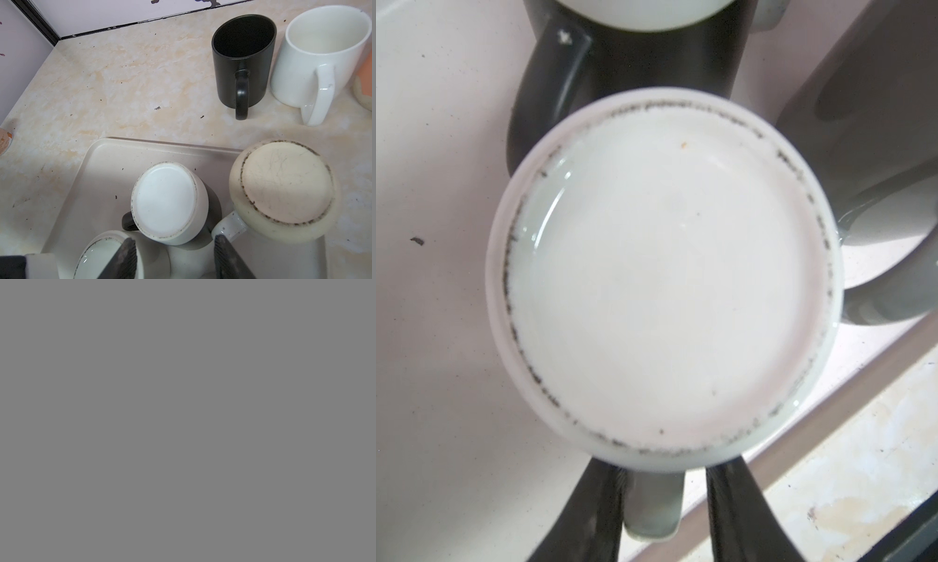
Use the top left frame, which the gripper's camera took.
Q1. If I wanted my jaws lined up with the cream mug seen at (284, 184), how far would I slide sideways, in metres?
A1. Right by 0.092 metres.

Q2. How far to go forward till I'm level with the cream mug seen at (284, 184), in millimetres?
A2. Approximately 50 millimetres.

